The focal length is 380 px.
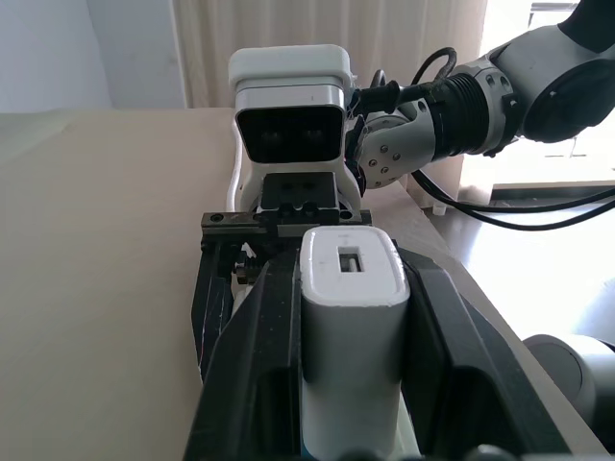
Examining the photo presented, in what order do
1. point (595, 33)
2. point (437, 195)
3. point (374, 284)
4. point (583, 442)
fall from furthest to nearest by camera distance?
point (437, 195), point (595, 33), point (583, 442), point (374, 284)

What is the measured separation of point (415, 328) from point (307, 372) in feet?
0.080

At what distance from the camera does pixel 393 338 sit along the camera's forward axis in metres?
0.074

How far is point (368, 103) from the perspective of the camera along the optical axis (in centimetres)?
16.4

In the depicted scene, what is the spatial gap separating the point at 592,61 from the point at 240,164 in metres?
0.294

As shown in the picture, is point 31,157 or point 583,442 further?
point 31,157

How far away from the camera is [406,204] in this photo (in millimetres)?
313

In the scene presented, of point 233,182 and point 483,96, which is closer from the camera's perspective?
point 483,96

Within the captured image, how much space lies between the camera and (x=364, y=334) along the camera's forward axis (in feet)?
0.239

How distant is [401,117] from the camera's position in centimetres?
25.5

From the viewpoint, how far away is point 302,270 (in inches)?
3.19

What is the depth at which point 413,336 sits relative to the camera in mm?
72

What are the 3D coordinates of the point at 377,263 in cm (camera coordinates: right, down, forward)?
(1.5, 0.7, 8.1)

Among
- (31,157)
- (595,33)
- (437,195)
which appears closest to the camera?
(595,33)

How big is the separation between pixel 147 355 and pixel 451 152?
23.4 centimetres

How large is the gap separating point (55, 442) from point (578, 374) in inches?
13.31

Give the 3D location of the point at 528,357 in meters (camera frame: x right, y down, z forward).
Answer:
(0.100, 0.057, 0.170)

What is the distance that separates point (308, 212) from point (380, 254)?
3.35 inches

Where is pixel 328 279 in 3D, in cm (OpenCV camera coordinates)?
(0.4, 1.0, 7.7)

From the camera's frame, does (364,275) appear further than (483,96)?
No

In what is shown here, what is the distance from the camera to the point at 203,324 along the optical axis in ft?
0.473

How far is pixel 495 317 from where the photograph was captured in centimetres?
19.0

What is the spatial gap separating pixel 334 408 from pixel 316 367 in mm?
12
